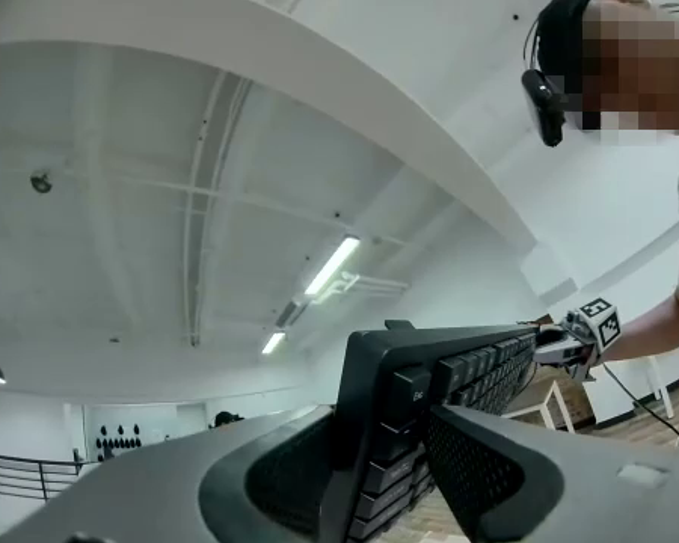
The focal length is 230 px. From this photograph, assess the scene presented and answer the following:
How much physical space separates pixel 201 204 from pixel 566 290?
3.994m

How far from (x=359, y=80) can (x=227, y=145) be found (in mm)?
1670

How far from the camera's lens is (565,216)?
170.7cm

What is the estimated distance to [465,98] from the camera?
5.546 feet

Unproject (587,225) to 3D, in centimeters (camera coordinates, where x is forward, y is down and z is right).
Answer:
(150.5, -56.0, 250.2)

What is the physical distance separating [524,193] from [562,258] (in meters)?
0.909

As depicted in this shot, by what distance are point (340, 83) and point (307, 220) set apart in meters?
2.369

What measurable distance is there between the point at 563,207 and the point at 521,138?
1002mm

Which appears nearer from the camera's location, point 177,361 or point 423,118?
point 423,118

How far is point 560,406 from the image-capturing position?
4.840 feet

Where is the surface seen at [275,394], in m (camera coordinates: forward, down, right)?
(5.526, 3.155, -1.772)

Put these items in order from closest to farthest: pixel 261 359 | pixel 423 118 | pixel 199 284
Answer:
pixel 423 118 → pixel 199 284 → pixel 261 359

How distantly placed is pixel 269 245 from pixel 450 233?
8.642 ft

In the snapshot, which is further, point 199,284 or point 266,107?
point 199,284

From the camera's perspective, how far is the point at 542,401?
1.272 metres

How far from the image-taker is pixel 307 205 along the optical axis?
2758mm

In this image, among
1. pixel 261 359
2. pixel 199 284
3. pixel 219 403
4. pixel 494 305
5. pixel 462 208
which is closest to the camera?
pixel 494 305

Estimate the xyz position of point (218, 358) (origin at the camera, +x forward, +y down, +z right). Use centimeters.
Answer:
(544.9, 212.8, -316.4)

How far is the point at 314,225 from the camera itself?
10.060ft

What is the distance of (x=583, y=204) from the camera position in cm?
154.3

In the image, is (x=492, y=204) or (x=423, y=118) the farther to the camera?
(x=492, y=204)

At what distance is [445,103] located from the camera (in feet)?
5.717

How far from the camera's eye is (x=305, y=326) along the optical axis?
5.169m
